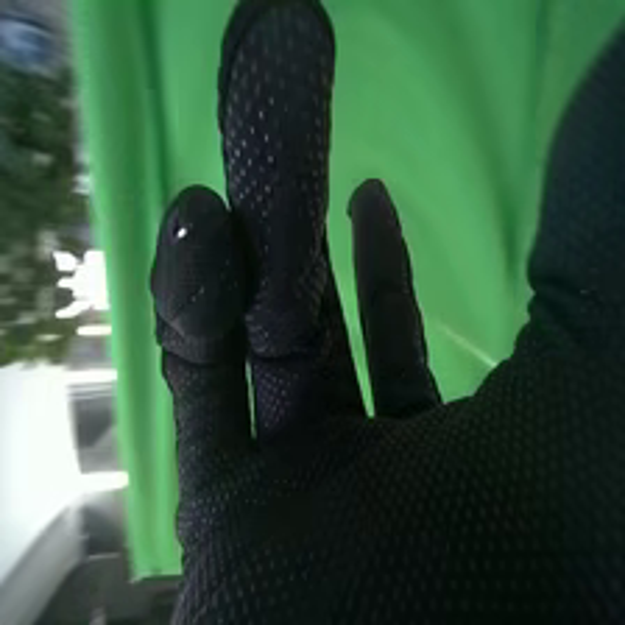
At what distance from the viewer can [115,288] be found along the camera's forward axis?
1107 millimetres

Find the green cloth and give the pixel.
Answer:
(453, 140)

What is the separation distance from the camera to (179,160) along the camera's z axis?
112.3 centimetres

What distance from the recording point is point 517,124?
95.6 centimetres

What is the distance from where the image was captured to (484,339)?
1084 millimetres

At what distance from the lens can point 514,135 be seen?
0.966m
